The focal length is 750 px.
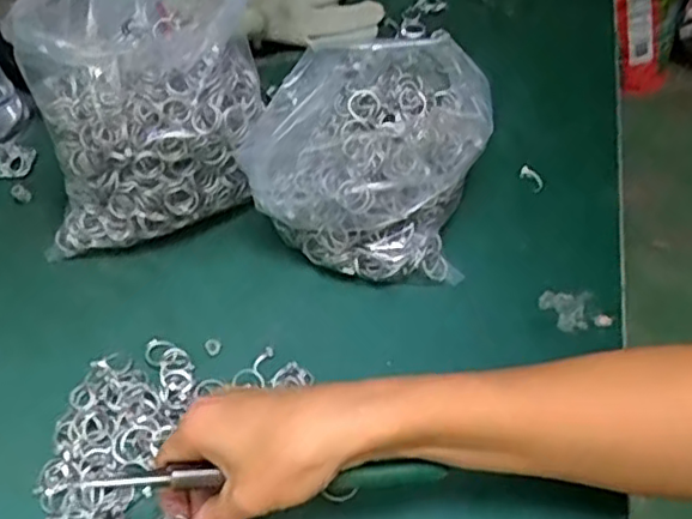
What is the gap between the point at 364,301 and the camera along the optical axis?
1.679 ft

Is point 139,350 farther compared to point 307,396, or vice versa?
point 139,350

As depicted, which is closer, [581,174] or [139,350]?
[139,350]

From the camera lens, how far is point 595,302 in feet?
1.61

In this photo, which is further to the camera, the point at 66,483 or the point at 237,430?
the point at 66,483

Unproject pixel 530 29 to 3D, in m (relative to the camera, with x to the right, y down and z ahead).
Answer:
(0.172, -0.214, 0.699)

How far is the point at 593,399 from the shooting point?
0.34 m

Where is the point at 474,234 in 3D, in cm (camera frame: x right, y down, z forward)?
(9.0, -1.8, 52.4)

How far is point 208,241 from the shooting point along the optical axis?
54.3cm

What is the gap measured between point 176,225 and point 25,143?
0.557 feet

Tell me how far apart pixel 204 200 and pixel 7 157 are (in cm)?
19.7

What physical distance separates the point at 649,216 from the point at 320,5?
0.97 metres

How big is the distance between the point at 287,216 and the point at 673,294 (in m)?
1.24

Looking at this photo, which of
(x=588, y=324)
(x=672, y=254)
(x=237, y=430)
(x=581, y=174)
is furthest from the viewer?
(x=672, y=254)

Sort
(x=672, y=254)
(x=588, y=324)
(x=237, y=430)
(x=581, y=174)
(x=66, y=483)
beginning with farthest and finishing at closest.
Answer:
(x=672, y=254), (x=581, y=174), (x=588, y=324), (x=66, y=483), (x=237, y=430)

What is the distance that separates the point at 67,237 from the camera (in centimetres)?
53.9

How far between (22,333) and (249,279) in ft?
0.52

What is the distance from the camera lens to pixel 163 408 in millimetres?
452

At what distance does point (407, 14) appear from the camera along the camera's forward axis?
70.8 centimetres

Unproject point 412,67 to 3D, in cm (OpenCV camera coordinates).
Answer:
(4.6, -13.4, 52.4)

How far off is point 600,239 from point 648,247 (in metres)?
1.02

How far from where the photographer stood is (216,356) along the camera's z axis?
49.0 centimetres

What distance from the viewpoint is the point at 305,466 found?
0.33 meters
